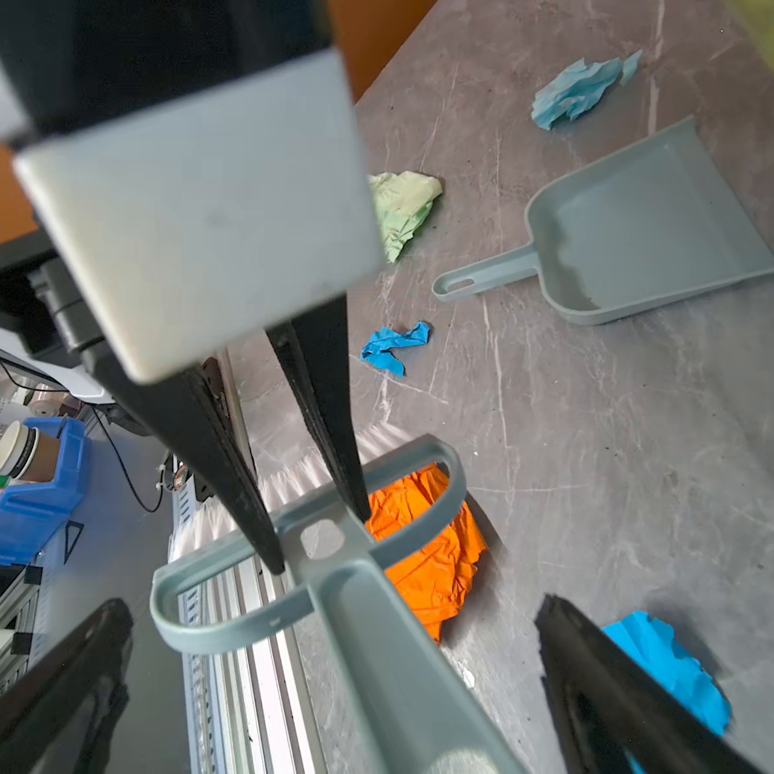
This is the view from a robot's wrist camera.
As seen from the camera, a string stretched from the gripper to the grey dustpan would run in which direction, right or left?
right

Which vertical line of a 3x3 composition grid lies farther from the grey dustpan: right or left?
left

